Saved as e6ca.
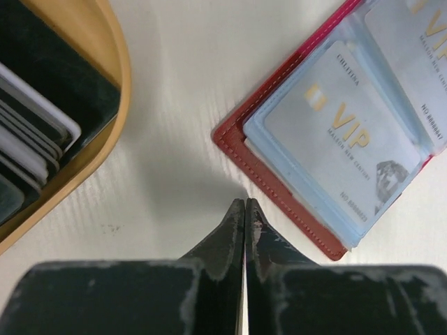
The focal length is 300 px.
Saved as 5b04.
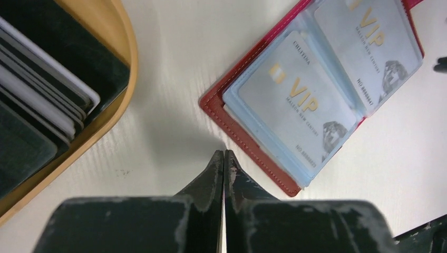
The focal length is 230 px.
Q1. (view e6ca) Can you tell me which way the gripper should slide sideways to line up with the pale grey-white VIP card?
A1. right

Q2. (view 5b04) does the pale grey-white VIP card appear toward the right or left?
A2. right

